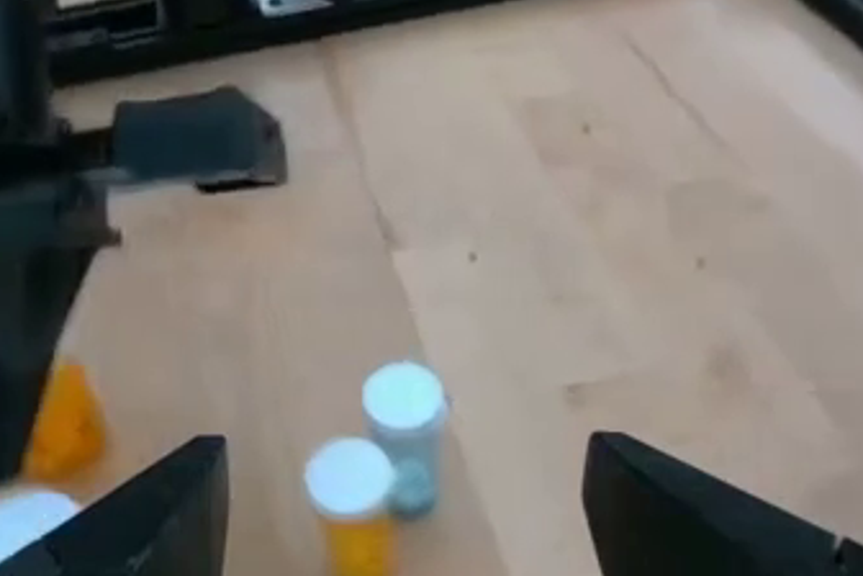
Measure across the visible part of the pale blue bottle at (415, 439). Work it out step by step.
Physical size ≈ 2.2 cm
Edge pixels: (373, 439), (440, 439)
Size in the image = 440 - 373 = 67 px
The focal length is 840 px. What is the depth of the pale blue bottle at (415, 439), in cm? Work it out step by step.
Depth = focal length × physical size / size in the image = 840 × 2.2 / 67 = 27.6 cm
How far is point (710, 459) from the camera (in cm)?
30.9
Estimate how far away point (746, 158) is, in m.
0.421
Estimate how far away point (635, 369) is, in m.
0.340
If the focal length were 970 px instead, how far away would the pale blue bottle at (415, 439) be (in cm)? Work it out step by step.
Depth = focal length × physical size / size in the image = 970 × 2.2 / 67 = 31.9 cm
